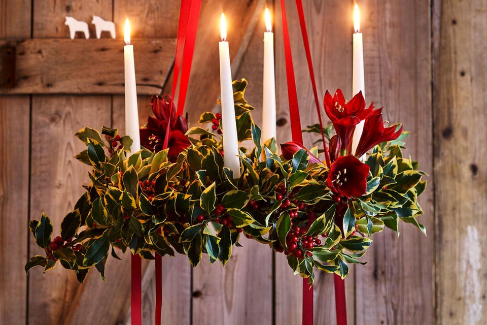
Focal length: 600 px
Guess how far the red flower bud at pixel 295,149 is from the lens.
(A) 98.0cm
(B) 51.3cm
A
Determine whether the red amaryllis flower at pixel 161,127 is positioned farther from the camera than the hanging advent wreath.
(A) Yes
(B) No
A
How far from the camera would you say the white taper candle at pixel 228,107 is?
(A) 98.0cm
(B) 51.3cm
A
Find the distance between the point at 108,162 and the camera.
(A) 297.9cm
(B) 100.9cm
(C) 173.4cm
B
How far into the scene is the point at 342,111, counting from the camera?
(A) 98.2cm
(B) 164.5cm
(C) 35.0cm
(D) 58.6cm
A
Quick one: depth of the point at 213,214?
(A) 179.9cm
(B) 640.1cm
(C) 95.4cm
(D) 339.4cm
C
